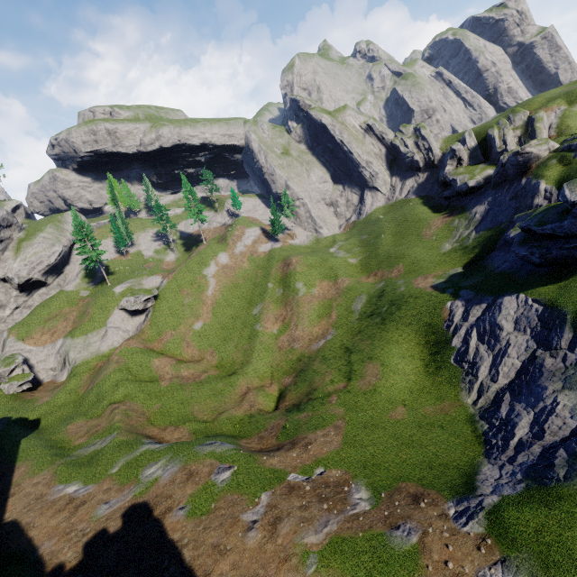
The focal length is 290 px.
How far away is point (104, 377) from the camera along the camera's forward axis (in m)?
42.1

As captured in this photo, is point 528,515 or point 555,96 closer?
point 528,515

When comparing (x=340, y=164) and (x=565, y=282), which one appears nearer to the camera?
(x=565, y=282)

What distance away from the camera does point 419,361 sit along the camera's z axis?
33375 mm

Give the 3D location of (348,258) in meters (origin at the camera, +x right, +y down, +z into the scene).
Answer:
(12.59, -6.34, 60.59)

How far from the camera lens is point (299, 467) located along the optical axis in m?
23.4

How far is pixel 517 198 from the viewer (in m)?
41.3

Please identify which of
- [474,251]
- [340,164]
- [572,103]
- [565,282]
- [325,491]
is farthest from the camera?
[340,164]

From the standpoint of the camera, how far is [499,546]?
14.1 m

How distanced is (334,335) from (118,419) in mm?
29922

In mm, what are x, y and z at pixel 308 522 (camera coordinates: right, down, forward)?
(1243, 14331, 17672)

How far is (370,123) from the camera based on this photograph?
72.2 meters

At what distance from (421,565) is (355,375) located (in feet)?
67.3

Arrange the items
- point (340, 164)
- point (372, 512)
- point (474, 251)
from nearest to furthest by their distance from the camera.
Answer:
point (372, 512) < point (474, 251) < point (340, 164)

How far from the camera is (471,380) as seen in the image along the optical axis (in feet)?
91.4

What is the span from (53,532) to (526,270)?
48.2 meters

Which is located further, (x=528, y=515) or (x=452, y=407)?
(x=452, y=407)

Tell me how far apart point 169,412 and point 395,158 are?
72.6 metres

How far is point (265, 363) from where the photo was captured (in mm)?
45156

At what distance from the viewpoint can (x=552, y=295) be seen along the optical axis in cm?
2602

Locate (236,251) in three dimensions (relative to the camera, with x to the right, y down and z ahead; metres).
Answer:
(-12.11, -8.74, 67.38)

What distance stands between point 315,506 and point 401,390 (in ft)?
51.6

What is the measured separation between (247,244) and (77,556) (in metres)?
57.4
